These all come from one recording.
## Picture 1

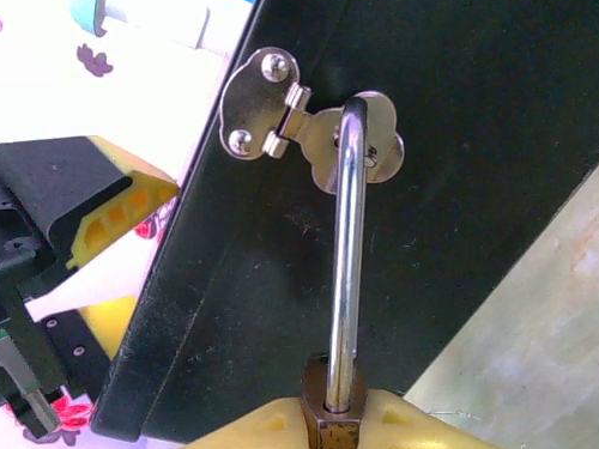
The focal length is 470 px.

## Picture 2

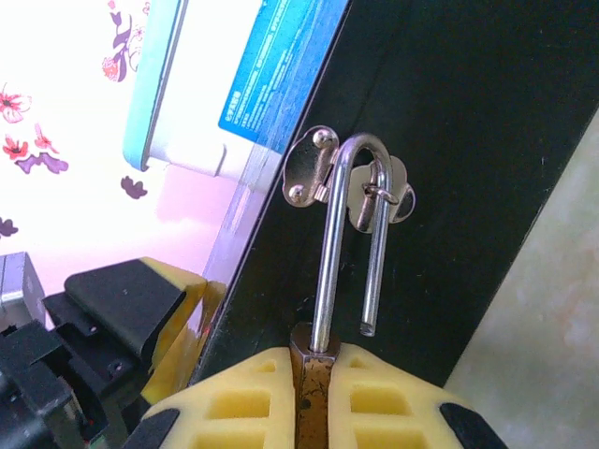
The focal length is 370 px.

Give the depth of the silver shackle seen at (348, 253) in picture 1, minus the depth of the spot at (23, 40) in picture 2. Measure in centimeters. -40.6 cm
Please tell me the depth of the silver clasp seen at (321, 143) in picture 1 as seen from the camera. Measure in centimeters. 9.7 cm
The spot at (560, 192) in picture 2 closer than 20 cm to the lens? Yep
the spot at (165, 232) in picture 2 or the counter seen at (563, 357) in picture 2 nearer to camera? The counter seen at (563, 357) in picture 2
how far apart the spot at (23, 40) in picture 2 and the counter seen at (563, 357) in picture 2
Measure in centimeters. 65.0 cm
